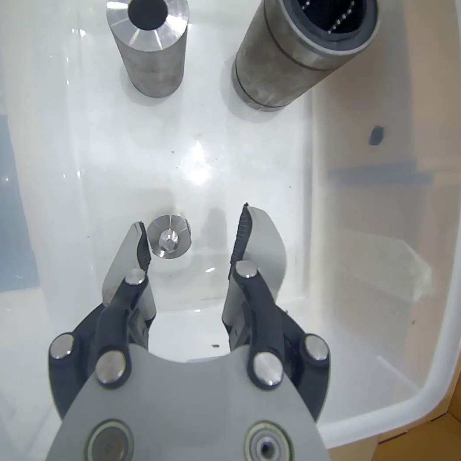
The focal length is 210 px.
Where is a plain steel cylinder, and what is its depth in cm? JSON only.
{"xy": [148, 31], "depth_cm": 9.1}
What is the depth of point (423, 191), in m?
0.09
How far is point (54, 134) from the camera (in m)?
0.14
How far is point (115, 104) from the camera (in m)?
0.14
